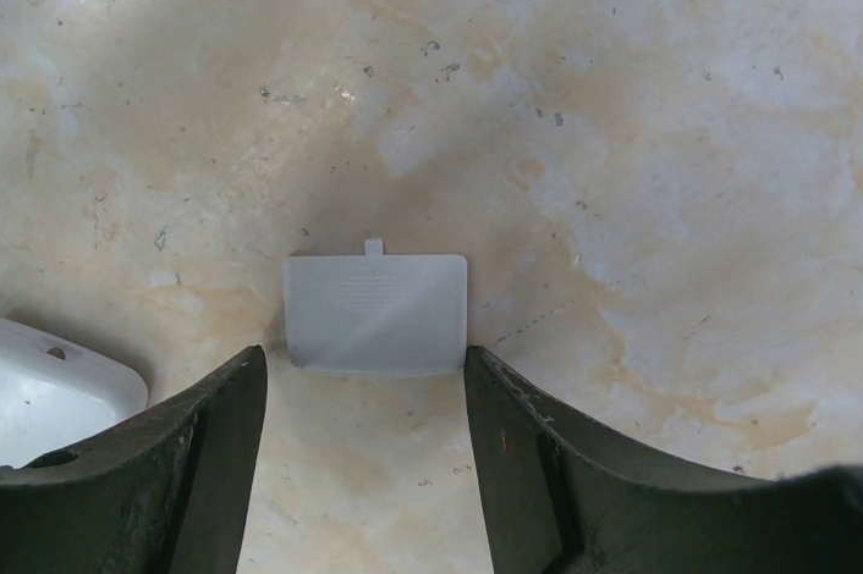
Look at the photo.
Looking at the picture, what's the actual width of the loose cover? 5.0 centimeters
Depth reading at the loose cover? 14.4 centimeters
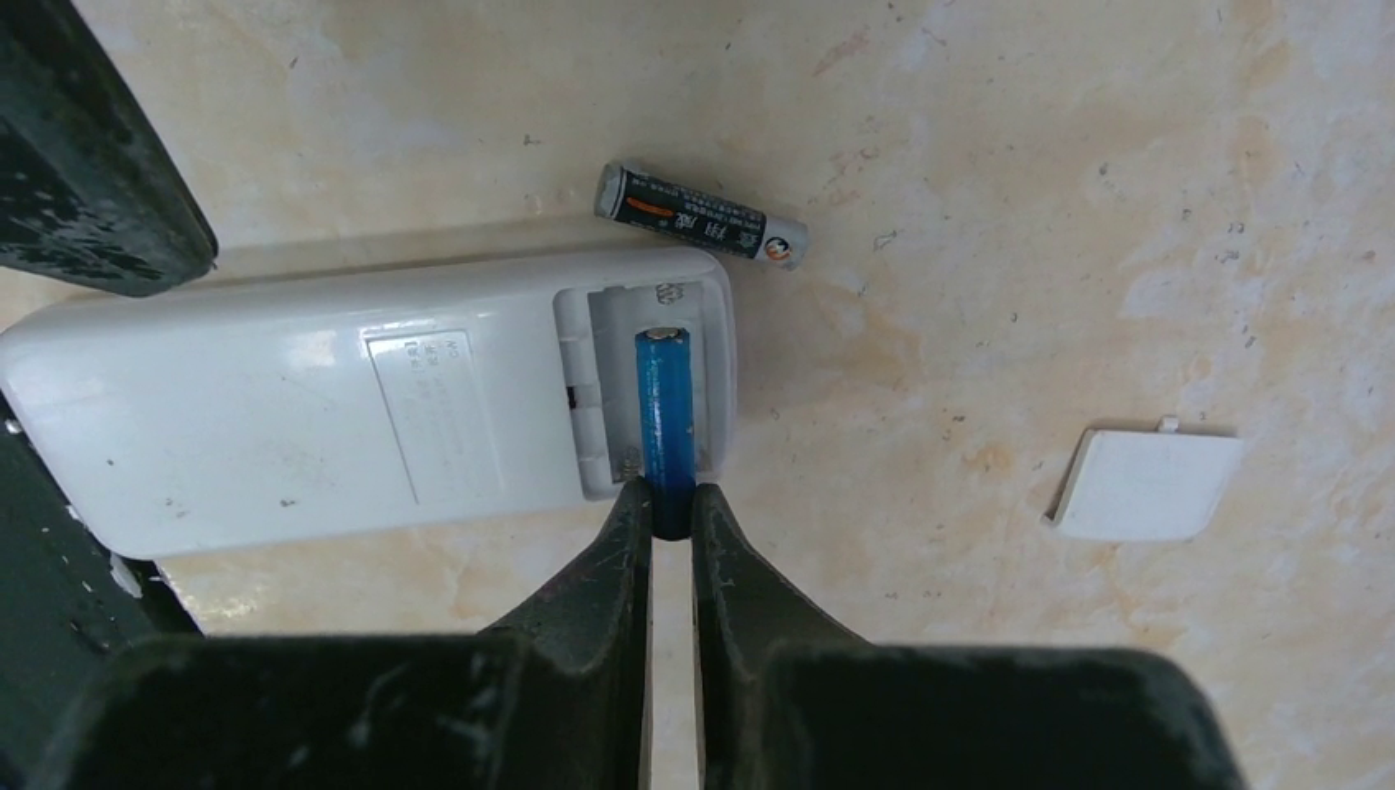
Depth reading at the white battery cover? 19.4 centimeters
